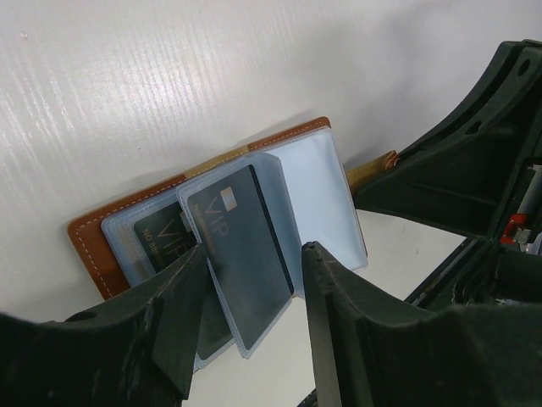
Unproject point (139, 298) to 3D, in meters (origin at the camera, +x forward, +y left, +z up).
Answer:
(0.083, 0.034, -0.023)

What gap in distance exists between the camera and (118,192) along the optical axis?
15.3 centimetres

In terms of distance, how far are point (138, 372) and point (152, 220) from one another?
89 millimetres

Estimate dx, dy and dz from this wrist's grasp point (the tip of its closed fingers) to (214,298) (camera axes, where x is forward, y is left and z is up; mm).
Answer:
(11, 22, -25)

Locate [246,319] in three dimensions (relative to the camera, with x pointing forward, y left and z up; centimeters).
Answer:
(16.8, 1.4, -5.7)

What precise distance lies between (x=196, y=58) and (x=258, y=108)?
0.145 feet

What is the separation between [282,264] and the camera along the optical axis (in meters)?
0.187

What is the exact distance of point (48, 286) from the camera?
0.139m

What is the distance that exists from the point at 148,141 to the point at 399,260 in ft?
0.798

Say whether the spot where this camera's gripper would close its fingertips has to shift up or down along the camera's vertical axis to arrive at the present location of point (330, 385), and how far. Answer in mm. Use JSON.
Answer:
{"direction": "down", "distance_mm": 25}

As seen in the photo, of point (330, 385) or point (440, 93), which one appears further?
point (440, 93)

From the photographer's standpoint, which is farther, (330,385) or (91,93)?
(91,93)

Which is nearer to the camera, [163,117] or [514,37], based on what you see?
[163,117]

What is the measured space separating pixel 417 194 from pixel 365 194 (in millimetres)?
31

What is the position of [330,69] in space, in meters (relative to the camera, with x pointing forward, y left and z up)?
(0.228, -0.040, 0.095)

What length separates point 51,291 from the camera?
0.140 meters

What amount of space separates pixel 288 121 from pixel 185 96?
0.068 m

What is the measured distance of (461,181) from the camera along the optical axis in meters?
0.188

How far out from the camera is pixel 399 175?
0.200m

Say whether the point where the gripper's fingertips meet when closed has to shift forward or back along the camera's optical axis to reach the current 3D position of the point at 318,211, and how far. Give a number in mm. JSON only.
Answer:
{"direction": "forward", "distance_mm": 45}

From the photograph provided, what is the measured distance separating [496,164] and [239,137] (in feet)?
0.465

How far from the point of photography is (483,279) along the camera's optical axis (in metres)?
0.414

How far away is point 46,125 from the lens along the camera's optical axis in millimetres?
134

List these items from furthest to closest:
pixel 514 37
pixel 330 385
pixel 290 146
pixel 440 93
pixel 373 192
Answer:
1. pixel 514 37
2. pixel 440 93
3. pixel 373 192
4. pixel 290 146
5. pixel 330 385

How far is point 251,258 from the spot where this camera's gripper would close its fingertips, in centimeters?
2.3

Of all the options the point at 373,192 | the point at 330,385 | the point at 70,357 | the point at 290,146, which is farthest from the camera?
the point at 373,192

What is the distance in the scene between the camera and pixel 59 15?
0.133 metres
